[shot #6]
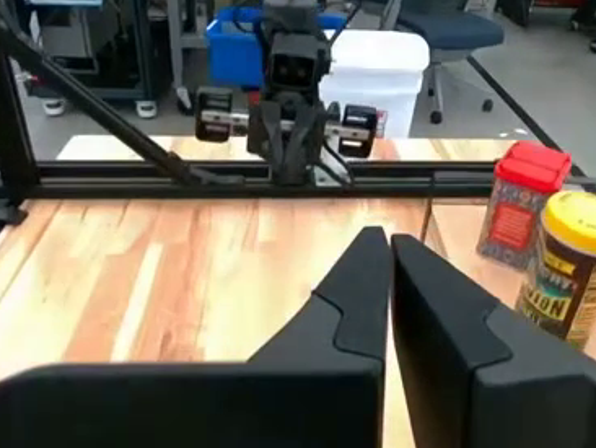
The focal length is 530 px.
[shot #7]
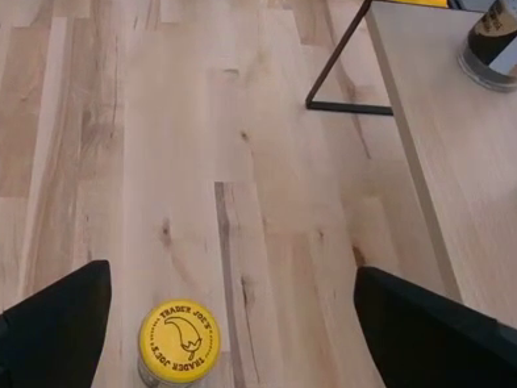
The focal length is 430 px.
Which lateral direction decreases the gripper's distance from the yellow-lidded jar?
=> left
